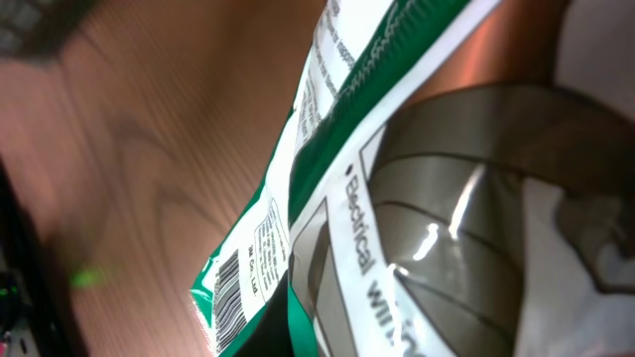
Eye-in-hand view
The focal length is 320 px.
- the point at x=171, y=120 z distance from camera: 28.7 cm.
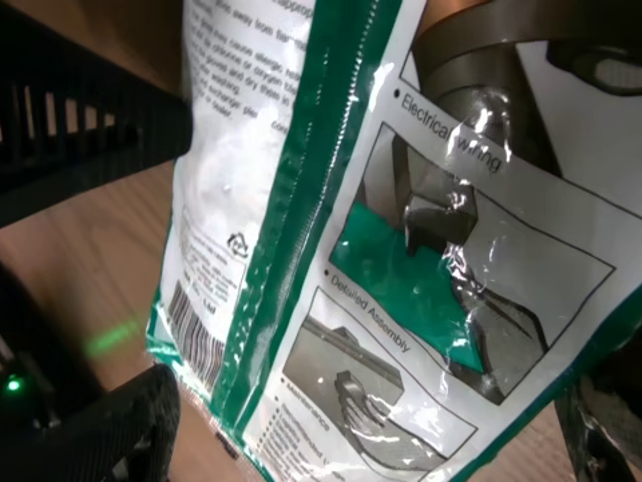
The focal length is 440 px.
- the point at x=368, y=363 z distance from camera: 10.5 cm.
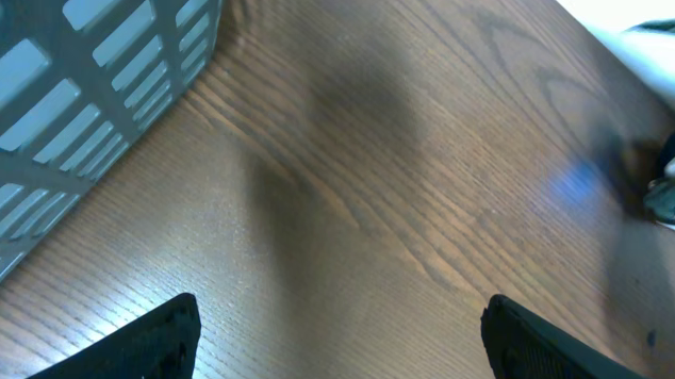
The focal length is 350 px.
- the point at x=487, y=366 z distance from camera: 29.5 cm.
